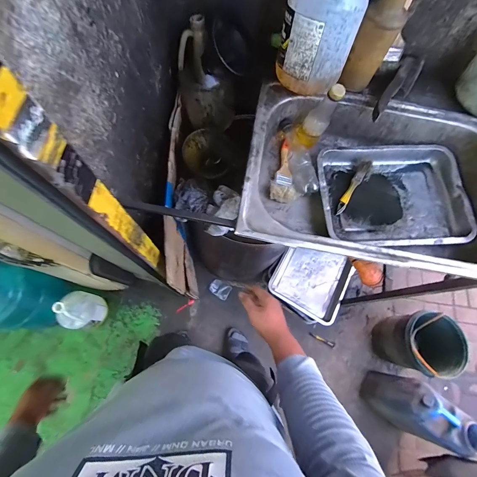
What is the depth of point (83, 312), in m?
1.051
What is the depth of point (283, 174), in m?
0.647
